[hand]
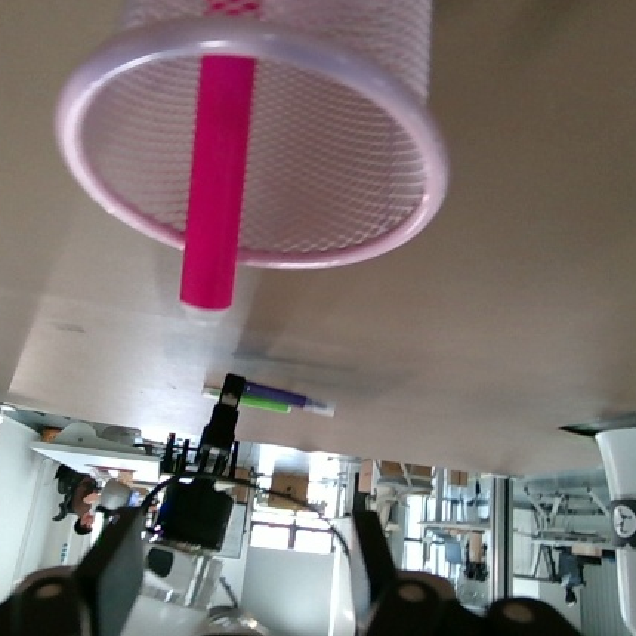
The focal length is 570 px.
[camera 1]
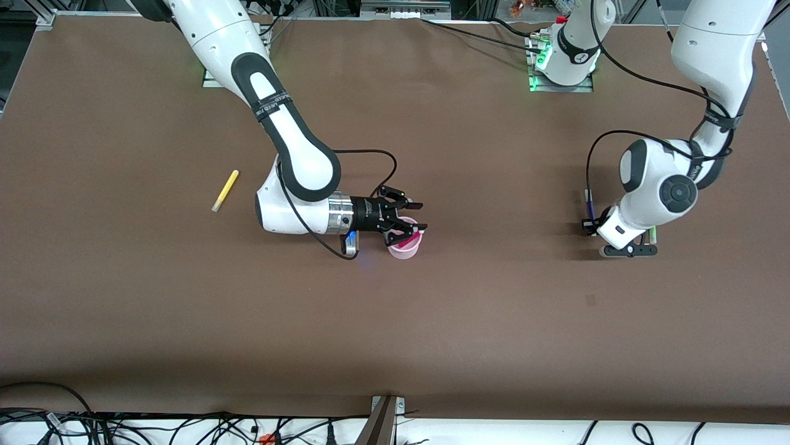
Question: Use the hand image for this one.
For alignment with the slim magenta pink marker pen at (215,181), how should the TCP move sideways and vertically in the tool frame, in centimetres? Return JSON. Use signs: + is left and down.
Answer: {"left_cm": 0.7, "down_cm": -9.8}

